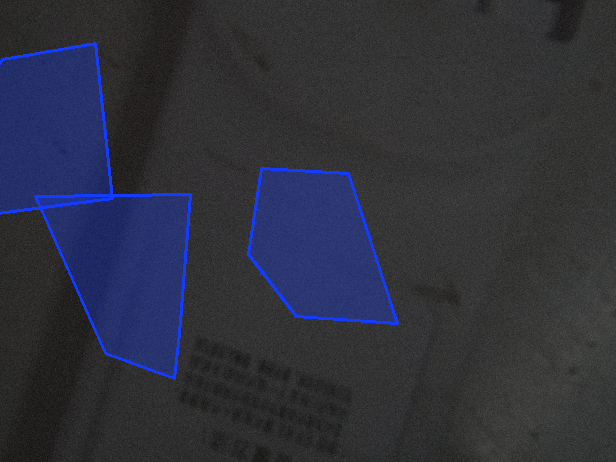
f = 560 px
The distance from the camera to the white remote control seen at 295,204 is nine centimetres.
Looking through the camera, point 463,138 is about nine centimetres away.
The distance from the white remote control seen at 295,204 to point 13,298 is five centimetres.
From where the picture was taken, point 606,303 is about eleven centimetres away.
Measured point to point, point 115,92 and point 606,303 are nine centimetres apart.
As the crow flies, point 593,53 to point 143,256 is eight centimetres.
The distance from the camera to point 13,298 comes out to nine centimetres.
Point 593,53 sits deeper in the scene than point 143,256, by two centimetres.
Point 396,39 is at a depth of nine centimetres.
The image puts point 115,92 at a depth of nine centimetres.
